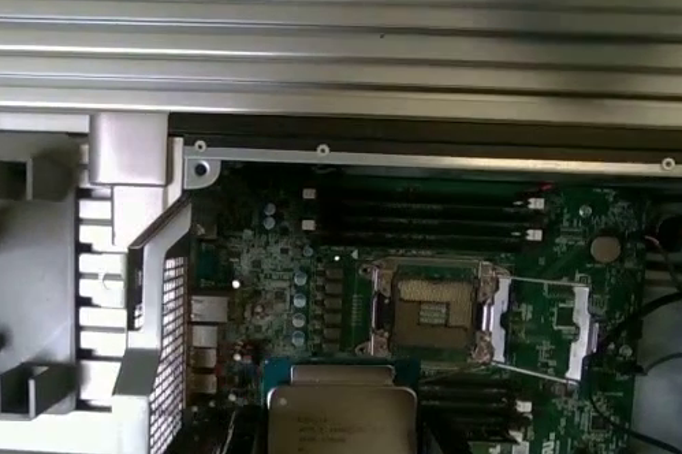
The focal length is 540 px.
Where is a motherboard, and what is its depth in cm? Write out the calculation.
Pixel: (487, 281)
Opposite edges: (193, 311), (636, 343)
Size in pixels = sqrt((636 - 193)**2 + (343 - 311)**2) = 444 px
True size ~ 30.3 cm
Depth = focal length * true size / size in pixels = 540 * 30.3 / 444 = 36.9 cm
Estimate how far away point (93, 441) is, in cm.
40.3
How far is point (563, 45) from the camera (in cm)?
37.8
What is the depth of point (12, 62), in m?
0.38
